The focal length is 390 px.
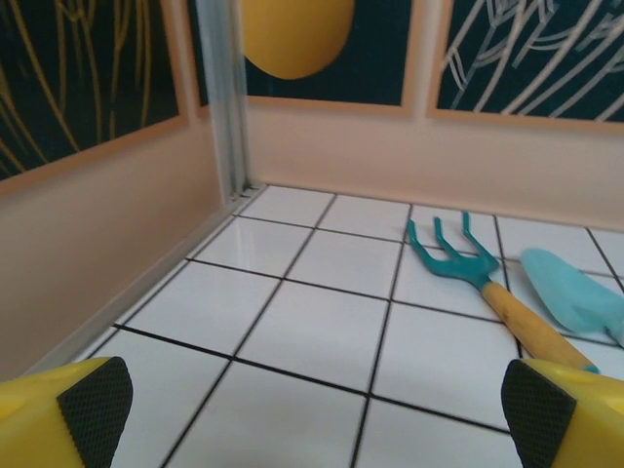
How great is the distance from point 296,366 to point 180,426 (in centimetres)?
8.3

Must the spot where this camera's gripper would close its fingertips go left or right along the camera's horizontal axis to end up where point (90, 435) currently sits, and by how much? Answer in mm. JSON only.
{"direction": "left", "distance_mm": 47}

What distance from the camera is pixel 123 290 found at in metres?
0.40

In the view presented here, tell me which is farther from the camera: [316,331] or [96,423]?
[316,331]

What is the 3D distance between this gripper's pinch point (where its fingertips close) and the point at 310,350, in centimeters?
19.6

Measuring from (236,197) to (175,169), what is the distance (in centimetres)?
12.3

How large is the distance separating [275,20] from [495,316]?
0.42 m

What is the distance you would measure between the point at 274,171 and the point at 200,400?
1.272 feet

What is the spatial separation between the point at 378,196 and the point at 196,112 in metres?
0.27

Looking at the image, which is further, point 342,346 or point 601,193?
point 601,193

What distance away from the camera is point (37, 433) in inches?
2.55

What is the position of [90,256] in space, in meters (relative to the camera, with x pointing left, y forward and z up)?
(0.204, 0.355, -0.019)

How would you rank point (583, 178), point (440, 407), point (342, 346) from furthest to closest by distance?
point (583, 178)
point (342, 346)
point (440, 407)

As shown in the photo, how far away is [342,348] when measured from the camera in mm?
286

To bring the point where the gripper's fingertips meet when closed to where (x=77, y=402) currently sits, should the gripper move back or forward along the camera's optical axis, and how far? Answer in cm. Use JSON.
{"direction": "back", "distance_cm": 1.8}

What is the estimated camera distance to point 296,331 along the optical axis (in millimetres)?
302

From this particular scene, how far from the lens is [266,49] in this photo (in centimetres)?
50.2

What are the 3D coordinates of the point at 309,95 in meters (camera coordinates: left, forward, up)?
(0.001, 0.512, 0.188)

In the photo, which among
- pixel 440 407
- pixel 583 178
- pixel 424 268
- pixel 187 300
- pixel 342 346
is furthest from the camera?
pixel 583 178

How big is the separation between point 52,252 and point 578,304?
1.426 feet

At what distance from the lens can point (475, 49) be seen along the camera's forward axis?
43.0cm

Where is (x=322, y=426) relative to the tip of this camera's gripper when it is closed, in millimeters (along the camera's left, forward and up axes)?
(-6, 138, -81)

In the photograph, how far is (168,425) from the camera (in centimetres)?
23.2

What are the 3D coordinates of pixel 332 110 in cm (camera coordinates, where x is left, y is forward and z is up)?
(-3.0, 51.1, 16.7)

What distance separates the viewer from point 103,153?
361 millimetres

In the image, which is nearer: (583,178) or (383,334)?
(383,334)

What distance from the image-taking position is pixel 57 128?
314 mm
